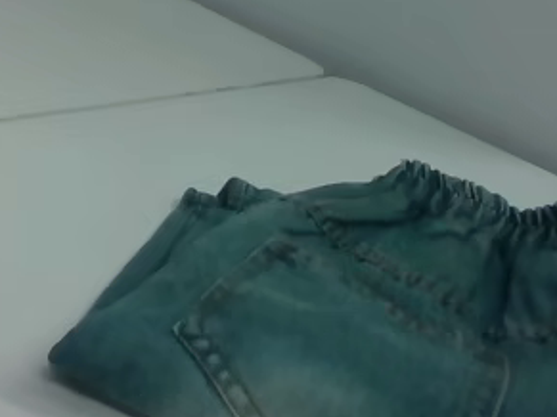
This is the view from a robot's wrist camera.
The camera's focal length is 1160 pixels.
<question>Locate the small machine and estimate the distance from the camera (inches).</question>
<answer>I can't spot any small machine.</answer>
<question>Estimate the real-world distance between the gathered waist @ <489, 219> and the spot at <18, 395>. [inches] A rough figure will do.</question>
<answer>Roughly 11 inches.</answer>
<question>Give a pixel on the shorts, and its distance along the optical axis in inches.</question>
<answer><393, 373>, 19 inches</answer>
